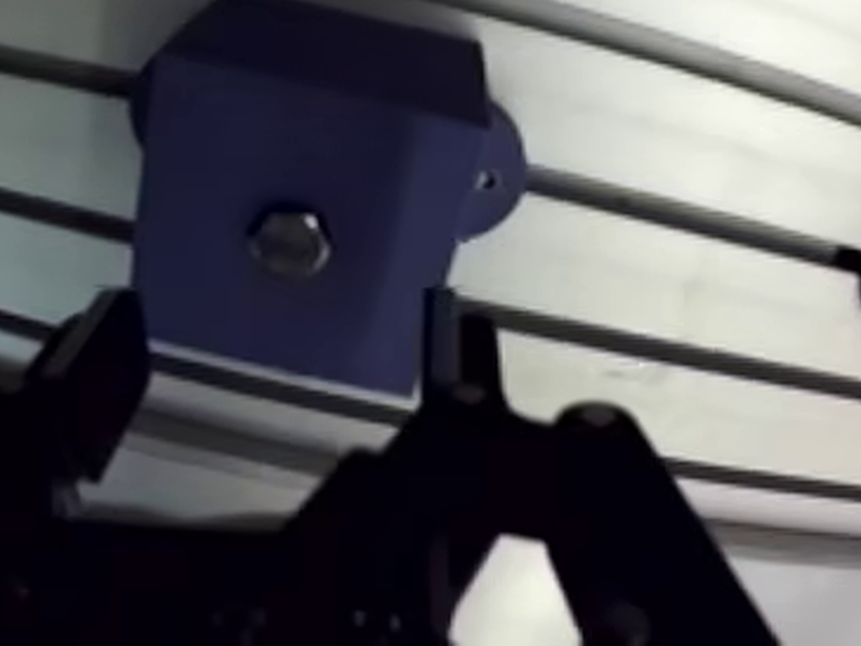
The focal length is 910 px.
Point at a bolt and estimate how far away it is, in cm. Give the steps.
Position in the image: (288, 241)
Edges: (248, 244), (329, 244)
Span in the image = 329 - 248 = 81 px
True span ≈ 1.8 cm
Depth = focal length · true span / span in the image = 910 · 1.8 / 81 = 20.2 cm
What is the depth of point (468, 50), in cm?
24.3
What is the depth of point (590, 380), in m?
0.307
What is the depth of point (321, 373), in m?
0.220
